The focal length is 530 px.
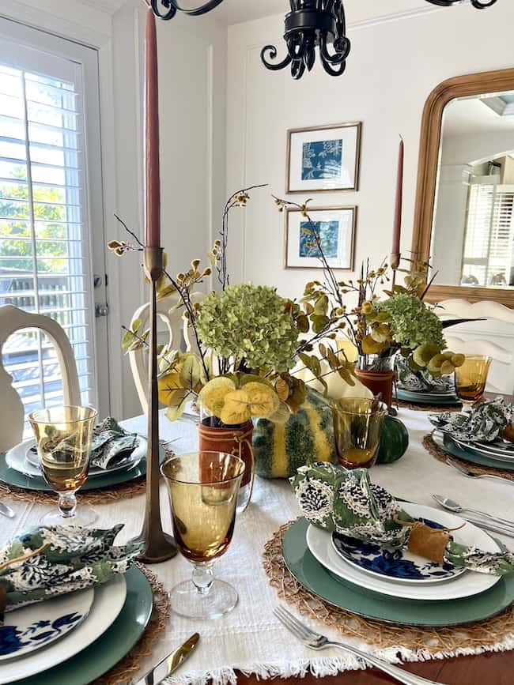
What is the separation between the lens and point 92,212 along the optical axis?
2.50 m

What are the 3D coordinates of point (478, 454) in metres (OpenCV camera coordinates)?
(0.45, 0.23, 1.07)

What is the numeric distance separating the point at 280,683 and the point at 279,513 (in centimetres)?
33

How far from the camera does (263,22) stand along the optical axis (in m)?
3.02

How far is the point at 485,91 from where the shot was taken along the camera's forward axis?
243 centimetres

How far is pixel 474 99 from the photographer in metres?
2.48

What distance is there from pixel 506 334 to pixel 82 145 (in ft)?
7.10

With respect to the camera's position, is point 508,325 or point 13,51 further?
point 508,325

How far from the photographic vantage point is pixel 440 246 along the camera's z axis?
2621mm

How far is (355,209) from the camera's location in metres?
2.84

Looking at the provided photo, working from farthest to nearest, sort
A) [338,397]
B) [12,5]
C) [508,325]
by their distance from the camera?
[508,325]
[12,5]
[338,397]

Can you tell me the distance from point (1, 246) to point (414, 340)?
1731mm

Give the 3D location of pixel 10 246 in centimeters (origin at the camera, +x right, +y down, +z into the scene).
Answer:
(-100, -39, 215)

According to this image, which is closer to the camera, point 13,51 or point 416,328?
point 416,328

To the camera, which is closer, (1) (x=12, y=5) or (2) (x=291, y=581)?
(2) (x=291, y=581)

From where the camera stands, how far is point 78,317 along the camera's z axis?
249 cm

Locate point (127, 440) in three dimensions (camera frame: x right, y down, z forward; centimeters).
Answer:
(-24, 18, 99)

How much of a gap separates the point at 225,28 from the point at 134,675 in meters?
3.42

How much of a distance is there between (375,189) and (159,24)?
4.61 ft

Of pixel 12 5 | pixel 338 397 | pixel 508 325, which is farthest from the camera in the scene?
pixel 508 325

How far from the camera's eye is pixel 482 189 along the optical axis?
250cm

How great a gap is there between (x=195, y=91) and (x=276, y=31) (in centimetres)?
57

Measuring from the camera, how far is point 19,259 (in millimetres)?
2186
